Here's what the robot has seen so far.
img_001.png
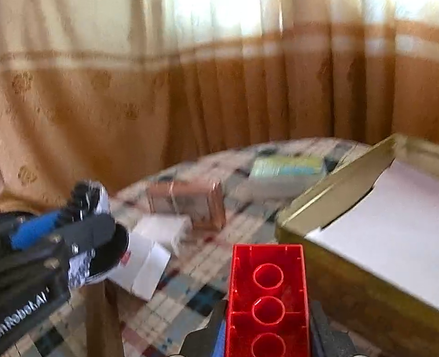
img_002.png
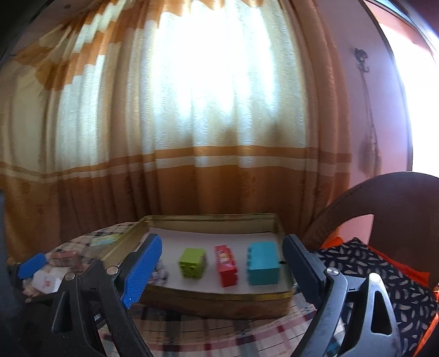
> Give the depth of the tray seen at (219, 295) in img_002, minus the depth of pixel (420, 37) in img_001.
-19.8 centimetres.
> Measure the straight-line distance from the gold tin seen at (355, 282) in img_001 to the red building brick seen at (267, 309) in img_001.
5.1 centimetres.
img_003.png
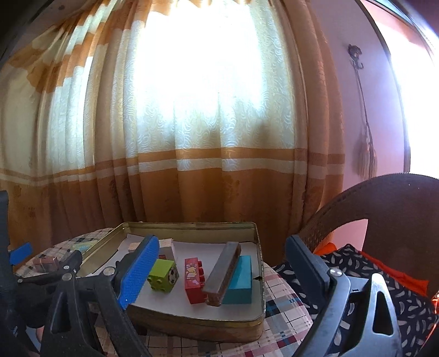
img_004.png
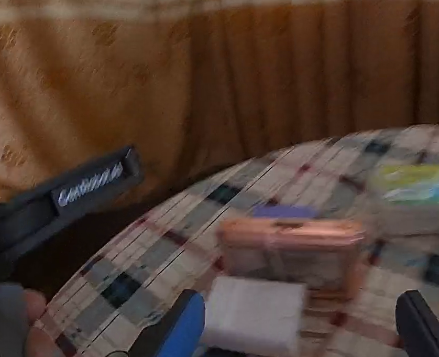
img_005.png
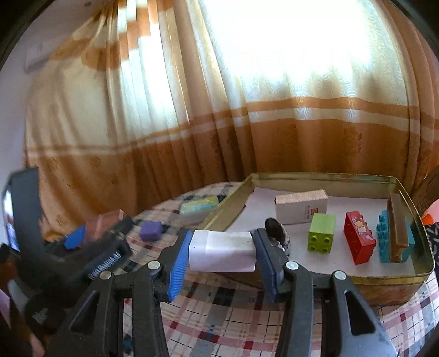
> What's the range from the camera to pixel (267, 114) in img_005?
47.6 centimetres.
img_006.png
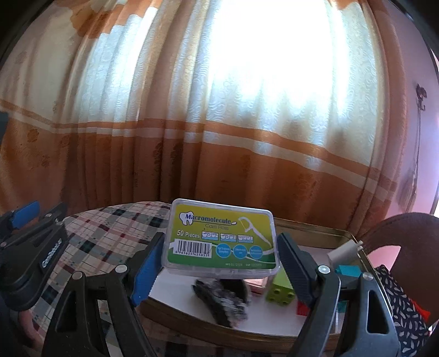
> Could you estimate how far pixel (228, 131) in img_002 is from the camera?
55.4 centimetres.
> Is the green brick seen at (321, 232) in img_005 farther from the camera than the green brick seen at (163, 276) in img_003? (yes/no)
No.
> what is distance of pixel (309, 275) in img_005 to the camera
6.6 centimetres.
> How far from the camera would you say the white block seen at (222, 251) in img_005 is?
10.5 centimetres.
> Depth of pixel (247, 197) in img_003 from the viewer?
50.4 centimetres.
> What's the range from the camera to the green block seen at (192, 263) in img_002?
22.1 centimetres.
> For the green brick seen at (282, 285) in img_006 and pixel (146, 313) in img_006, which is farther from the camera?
The green brick seen at (282, 285) in img_006.
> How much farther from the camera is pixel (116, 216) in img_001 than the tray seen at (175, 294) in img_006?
14.1 centimetres.
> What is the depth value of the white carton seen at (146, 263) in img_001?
19.6 centimetres.
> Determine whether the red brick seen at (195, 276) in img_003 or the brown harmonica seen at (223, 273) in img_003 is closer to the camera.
The brown harmonica.
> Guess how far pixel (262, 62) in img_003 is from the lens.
41.5 centimetres.
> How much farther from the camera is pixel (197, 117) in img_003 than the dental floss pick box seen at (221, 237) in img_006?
39.1 centimetres.
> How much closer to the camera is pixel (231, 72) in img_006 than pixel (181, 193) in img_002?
20.5 centimetres.
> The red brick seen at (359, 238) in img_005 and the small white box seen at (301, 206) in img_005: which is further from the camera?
The small white box.
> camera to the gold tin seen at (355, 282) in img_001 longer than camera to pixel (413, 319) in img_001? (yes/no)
Yes.
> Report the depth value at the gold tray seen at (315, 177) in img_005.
26.3 centimetres.
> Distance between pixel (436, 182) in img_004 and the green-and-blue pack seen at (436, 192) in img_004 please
1.1 centimetres.
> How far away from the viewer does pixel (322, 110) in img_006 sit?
34.6 centimetres.
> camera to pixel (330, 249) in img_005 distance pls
16.1 centimetres.
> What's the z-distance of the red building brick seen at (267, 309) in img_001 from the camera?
10.1 centimetres.
